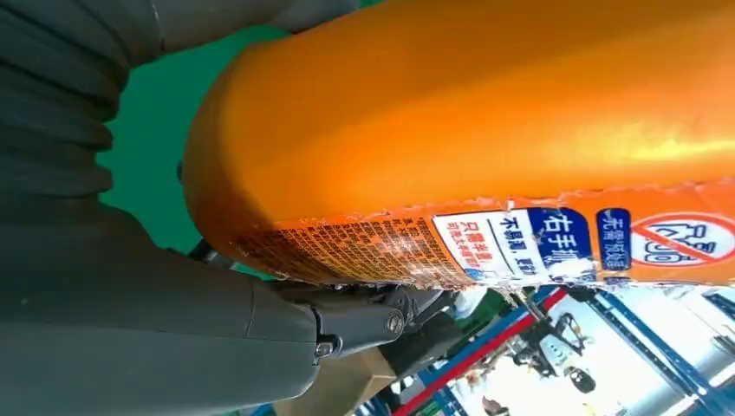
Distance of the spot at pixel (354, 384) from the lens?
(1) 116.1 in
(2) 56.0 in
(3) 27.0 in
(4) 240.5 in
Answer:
(3) 27.0 in
